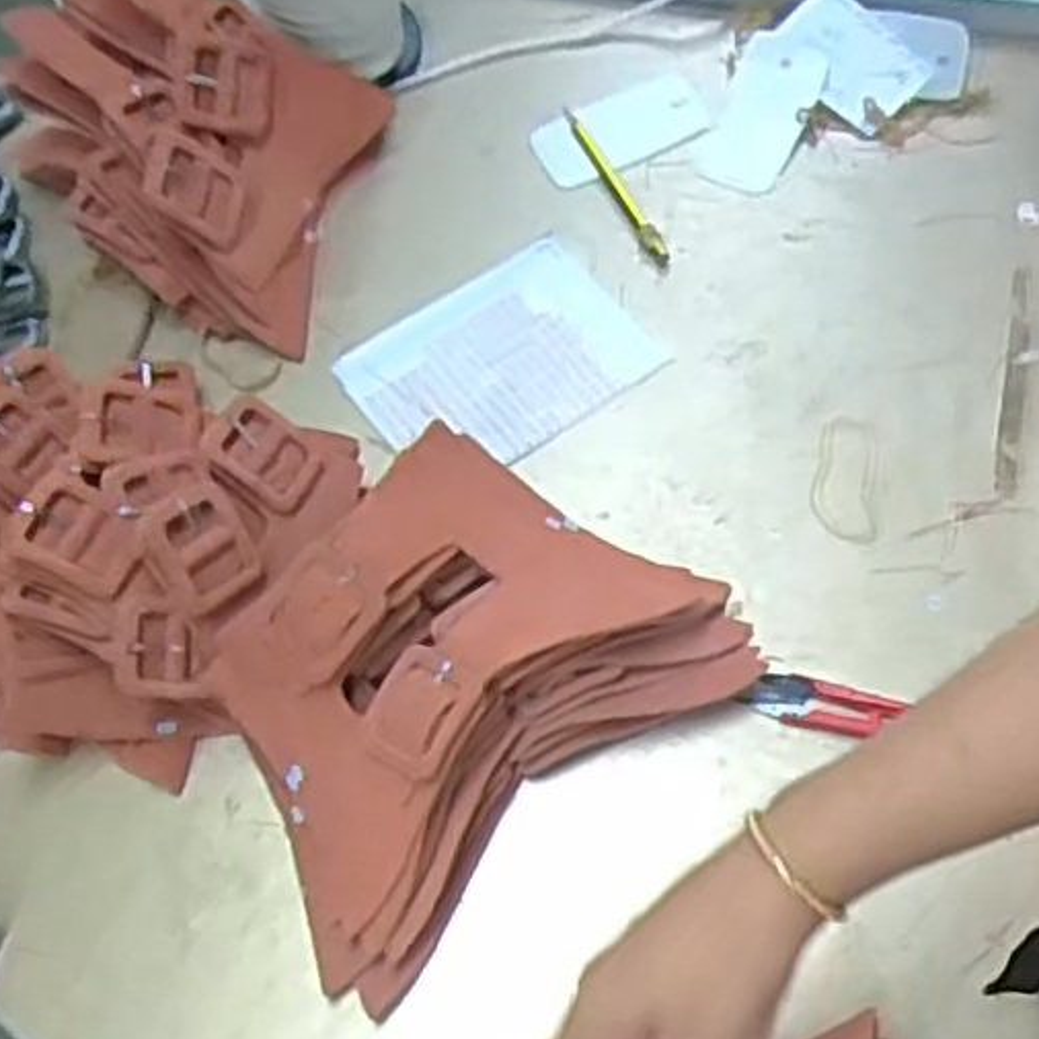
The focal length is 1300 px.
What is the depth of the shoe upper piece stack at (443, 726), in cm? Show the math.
Opposite edges: (314, 959), (727, 585)
True size across the view ≈ 25.5 cm
Apparent size = √((727 - 314)² + (959 - 585)²) = 557 px
Distance = focal length × true size / apparent size = 1300 × 25.5 / 557 = 59.5 cm
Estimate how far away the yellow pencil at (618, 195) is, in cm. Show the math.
Opposite edges: (571, 113), (668, 270)
True size across the view ≈ 10.6 cm
Apparent size = √((668 - 571)² + (270 - 113)²) = 185 px
Distance = focal length × true size / apparent size = 1300 × 10.6 / 185 = 74.5 cm
